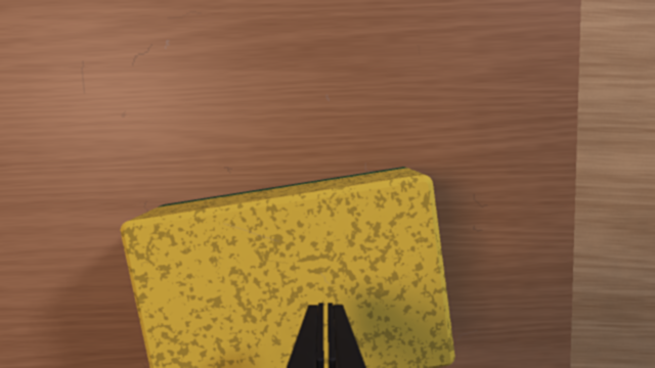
1. wrist camera vertical offset from the gripper's centerline to the sponge
Report lengths in inches. Format: JSON Count down as positive.
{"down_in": -0.6}
2. Give the lateral move that would center the gripper on the sponge. Report lengths in inches. Format: JSON Count right as positive.
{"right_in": -0.5}
3. How far does the hand need to go straight ahead to be even with the spot at pixel x=453, y=258 (inches)? Format: JSON
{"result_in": 2.2}
4. Compute the up-down displacement of the spot at pixel x=194, y=106 from the gripper's pointing axis in the gripper's own frame. Report lengths in inches. Format: JSON Positive means down.
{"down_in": -2.5}
5. Report the distance the spot at pixel x=194, y=106 lies ahead of the fingertips along the gripper's heading. Report lengths in inches. Format: JSON
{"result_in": 2.3}
6. Is the spot at pixel x=227, y=111 leftwards compared to the claw? Format: JSON
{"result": true}
7. If the hand keeps moving straight where it points, how far until the fingertips are level with the sponge (inches)? Format: JSON
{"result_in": 0.8}
8. Along the approach direction, how far must the gripper still advance to reach the spot at pixel x=227, y=111 (inches)? Format: JSON
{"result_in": 2.3}
